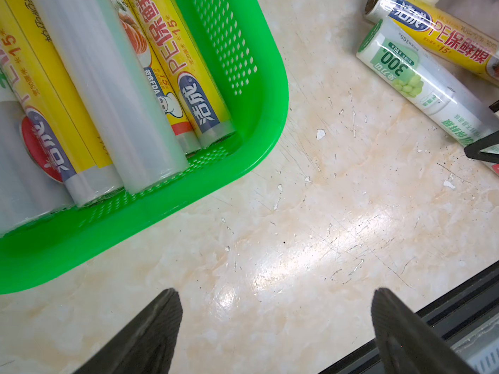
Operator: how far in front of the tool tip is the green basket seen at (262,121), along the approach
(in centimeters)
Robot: 12.1 cm
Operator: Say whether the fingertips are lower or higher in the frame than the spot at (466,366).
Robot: higher
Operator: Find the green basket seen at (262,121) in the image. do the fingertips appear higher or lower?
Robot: lower
